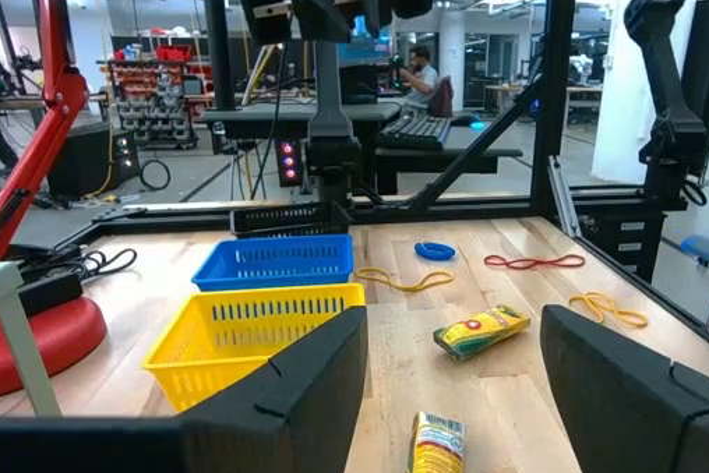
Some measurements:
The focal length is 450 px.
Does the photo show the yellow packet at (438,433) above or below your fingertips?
Below.
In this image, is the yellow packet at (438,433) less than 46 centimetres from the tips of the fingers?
Yes.
